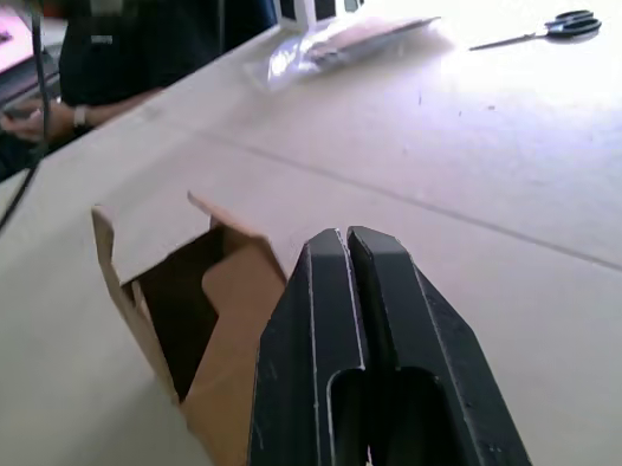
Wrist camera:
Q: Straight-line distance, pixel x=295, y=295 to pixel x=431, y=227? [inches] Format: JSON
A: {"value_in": 10.2}
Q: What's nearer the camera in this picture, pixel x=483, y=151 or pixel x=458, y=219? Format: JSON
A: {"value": "pixel x=458, y=219"}
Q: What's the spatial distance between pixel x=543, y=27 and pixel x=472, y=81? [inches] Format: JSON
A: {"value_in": 4.6}
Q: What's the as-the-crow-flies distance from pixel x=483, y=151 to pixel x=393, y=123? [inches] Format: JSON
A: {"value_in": 4.2}
